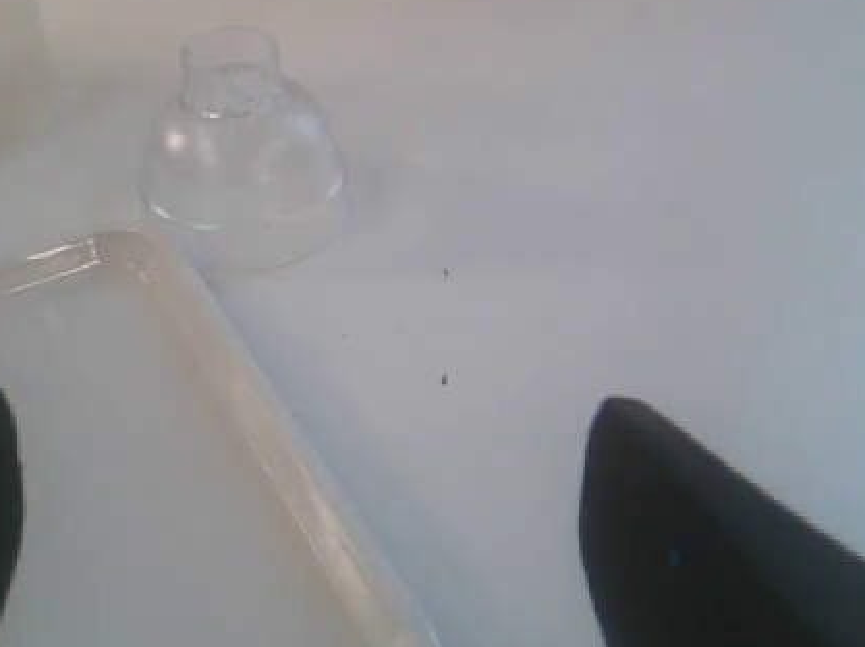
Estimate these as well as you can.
[request] Work out how much the end effector should move sideways and vertically to point at the tray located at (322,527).
[reply] 0.4 inches right, 4.4 inches down
[request] Is the tray beyond where the jaws end up after a 4 inches advance along their pointing direction? (yes/no)
[reply] yes
[request] Left of the end effector or right of it, where's the dome lid?
[reply] left
[request] How far does the camera sit from the dome lid?
[reply] 15.4 inches
